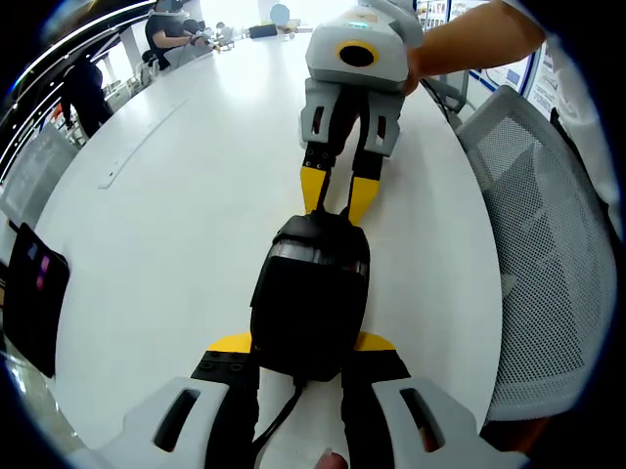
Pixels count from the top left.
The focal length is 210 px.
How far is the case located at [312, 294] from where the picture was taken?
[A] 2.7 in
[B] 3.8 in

[A] 2.7 in

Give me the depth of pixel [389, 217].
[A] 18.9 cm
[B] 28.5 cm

[A] 18.9 cm

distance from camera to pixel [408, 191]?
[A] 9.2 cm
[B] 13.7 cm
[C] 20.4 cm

[C] 20.4 cm

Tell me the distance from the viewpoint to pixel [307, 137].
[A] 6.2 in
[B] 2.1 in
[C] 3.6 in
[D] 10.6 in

[A] 6.2 in

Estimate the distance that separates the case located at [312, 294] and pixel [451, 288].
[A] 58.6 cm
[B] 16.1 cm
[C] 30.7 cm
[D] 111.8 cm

[B] 16.1 cm

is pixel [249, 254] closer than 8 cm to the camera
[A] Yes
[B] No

[B] No

